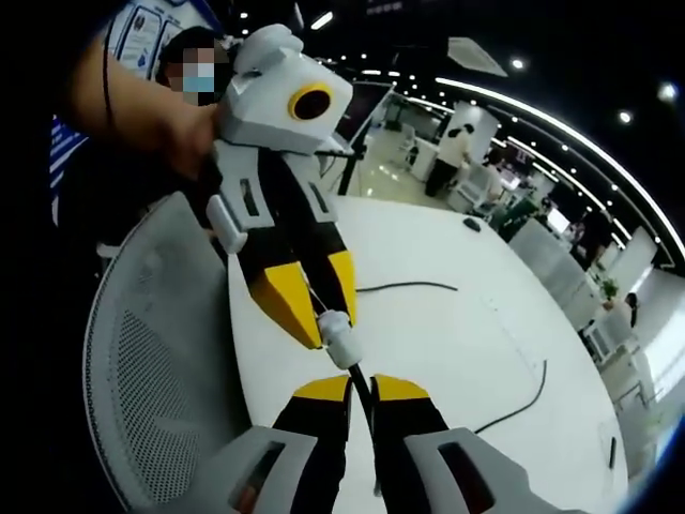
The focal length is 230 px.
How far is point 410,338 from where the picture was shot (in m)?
0.374

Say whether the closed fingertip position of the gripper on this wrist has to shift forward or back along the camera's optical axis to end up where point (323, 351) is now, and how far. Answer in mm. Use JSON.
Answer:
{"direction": "forward", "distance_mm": 184}

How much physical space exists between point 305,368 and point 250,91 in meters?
0.304

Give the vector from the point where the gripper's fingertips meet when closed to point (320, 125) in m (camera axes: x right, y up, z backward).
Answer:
(-0.025, 0.155, -0.003)

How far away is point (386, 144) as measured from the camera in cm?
464.0

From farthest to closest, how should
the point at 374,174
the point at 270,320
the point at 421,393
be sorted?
the point at 374,174 → the point at 270,320 → the point at 421,393

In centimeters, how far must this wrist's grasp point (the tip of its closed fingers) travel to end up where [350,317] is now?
3.3

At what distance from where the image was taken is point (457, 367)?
0.354m

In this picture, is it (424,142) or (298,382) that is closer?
(298,382)

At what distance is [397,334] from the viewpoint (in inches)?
14.70

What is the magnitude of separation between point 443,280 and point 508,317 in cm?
24.1

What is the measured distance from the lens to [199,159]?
11.8 cm

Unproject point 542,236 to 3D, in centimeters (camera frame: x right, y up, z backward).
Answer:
(99.2, 16.1, -87.5)

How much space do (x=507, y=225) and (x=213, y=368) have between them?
9.764ft

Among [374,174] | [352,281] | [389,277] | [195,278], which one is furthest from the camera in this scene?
[374,174]

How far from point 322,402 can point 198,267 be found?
294 millimetres

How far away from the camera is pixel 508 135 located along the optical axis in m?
4.421

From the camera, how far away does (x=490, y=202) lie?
2.561 m

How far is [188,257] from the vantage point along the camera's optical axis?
0.251 meters

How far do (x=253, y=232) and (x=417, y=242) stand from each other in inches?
22.89

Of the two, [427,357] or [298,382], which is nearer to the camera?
[298,382]

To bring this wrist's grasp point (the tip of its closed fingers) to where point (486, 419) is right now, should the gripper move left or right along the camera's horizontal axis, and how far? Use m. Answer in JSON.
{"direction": "right", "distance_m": 0.232}

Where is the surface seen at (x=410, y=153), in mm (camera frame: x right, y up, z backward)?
(1197, 2343, -4184)

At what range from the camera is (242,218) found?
102 millimetres

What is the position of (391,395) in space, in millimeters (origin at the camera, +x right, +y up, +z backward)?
(16, -53, -81)

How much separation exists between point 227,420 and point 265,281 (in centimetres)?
23.3

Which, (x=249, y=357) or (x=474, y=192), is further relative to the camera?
(x=474, y=192)
